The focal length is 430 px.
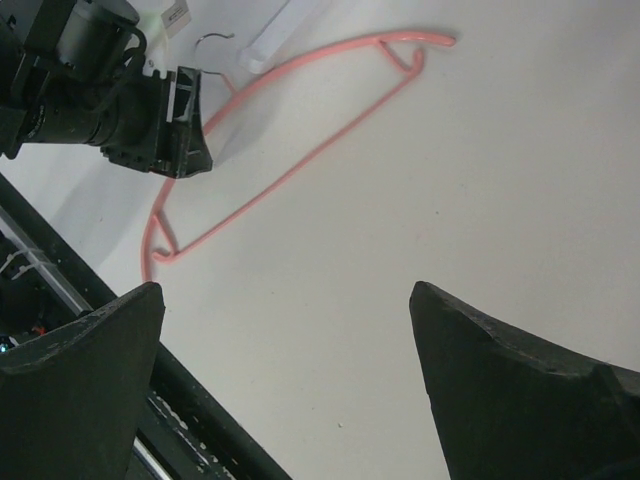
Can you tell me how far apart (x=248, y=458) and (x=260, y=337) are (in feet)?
0.390

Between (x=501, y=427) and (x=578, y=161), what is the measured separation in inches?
15.73

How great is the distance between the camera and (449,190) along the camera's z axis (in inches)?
16.95

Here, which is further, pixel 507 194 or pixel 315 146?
pixel 315 146

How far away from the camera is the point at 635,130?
410mm

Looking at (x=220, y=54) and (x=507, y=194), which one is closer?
(x=507, y=194)

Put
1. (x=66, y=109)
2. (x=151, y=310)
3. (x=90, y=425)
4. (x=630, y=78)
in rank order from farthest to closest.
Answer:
(x=630, y=78)
(x=66, y=109)
(x=151, y=310)
(x=90, y=425)

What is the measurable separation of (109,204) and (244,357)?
24.5cm

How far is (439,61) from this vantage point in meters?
0.454

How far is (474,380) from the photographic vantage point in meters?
0.101

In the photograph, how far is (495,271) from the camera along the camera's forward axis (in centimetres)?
41.0

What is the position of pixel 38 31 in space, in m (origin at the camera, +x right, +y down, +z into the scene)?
(-0.169, -0.125, 0.246)

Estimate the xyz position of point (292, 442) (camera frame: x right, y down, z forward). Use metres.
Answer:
(-0.027, 0.195, 0.414)

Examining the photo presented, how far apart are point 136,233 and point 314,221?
208mm

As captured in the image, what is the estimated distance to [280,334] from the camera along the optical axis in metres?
0.434

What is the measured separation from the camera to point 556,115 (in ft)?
1.393

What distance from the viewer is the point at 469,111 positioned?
0.440 metres

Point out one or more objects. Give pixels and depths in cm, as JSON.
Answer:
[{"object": "small metal hook", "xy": [231, 36], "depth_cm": 49.9}]
